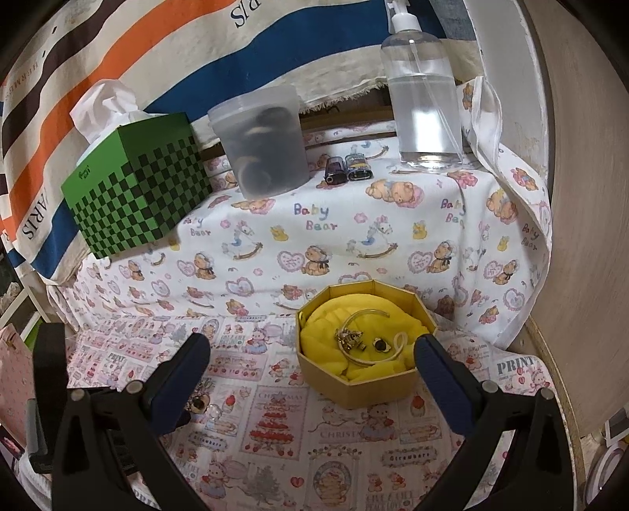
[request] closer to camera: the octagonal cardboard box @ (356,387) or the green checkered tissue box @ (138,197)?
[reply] the octagonal cardboard box
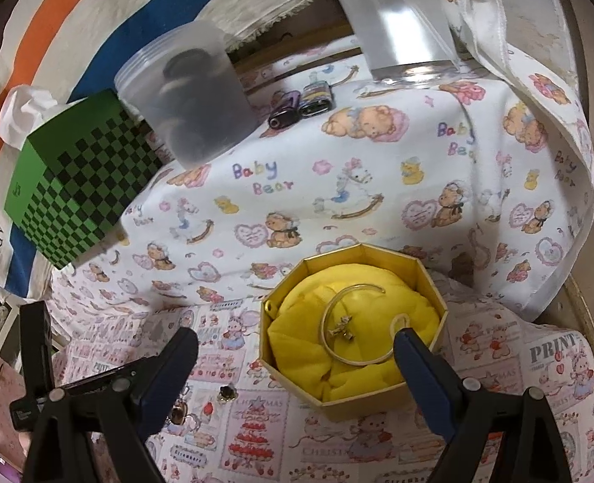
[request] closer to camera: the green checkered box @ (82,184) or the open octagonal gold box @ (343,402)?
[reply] the open octagonal gold box
